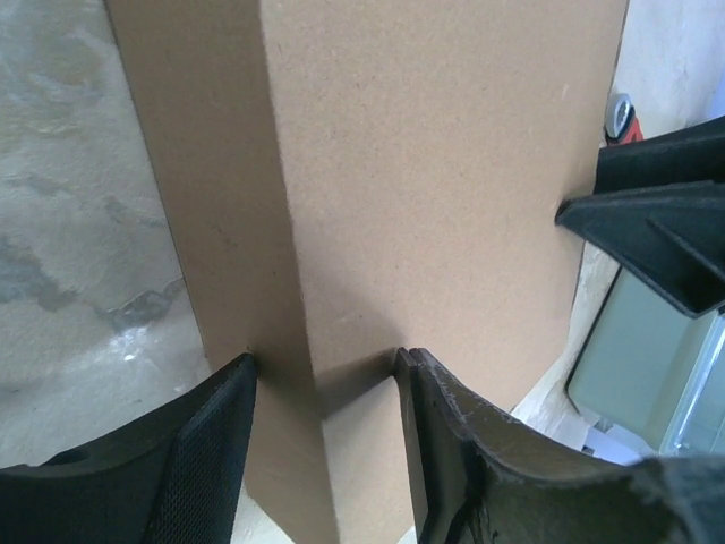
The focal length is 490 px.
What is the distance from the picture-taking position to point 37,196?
11.8cm

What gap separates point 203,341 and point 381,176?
0.295 ft

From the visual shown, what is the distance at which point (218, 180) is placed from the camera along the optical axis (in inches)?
4.49

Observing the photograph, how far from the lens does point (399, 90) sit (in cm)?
11.3

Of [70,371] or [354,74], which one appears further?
[70,371]

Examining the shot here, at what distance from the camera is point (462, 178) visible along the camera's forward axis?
14.7cm

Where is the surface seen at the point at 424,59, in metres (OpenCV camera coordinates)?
(0.015, -0.051, 0.117)

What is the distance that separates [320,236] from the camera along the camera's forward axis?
4.32 inches

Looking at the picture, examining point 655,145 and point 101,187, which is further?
point 655,145

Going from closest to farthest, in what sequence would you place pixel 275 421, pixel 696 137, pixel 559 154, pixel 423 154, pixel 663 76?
pixel 423 154 → pixel 275 421 → pixel 559 154 → pixel 696 137 → pixel 663 76

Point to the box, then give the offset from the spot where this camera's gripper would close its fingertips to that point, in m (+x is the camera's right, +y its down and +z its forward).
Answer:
(417, 169), offset (0.023, -0.052, -0.020)

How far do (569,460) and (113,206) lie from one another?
125mm

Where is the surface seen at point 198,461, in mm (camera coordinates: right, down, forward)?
(-32, 37, 94)

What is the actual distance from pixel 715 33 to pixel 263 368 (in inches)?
28.49

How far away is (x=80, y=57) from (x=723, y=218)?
236mm

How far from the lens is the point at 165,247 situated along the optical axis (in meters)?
0.147

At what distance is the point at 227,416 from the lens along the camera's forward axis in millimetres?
113

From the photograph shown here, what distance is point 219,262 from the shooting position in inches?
5.18
